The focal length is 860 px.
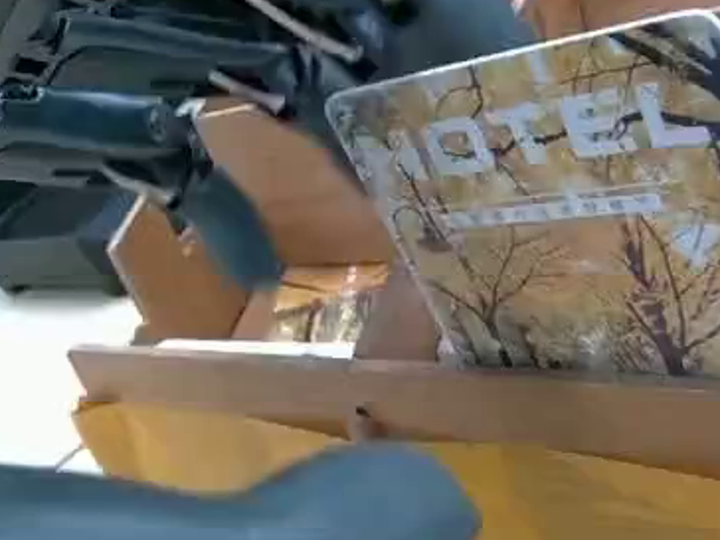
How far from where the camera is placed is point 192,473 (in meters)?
0.203

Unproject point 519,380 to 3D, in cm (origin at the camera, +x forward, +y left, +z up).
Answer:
(12.8, -2.4, -1.7)

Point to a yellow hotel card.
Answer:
(582, 220)

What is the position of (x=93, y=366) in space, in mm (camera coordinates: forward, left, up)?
(206, 64, -24)

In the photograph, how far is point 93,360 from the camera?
20.4 centimetres

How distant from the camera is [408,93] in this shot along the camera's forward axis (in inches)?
4.23

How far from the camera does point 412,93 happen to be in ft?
0.351

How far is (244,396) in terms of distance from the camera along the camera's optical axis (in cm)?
17.5

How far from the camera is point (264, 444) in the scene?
0.580 feet

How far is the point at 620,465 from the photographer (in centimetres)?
12.5

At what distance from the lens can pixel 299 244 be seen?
0.255m
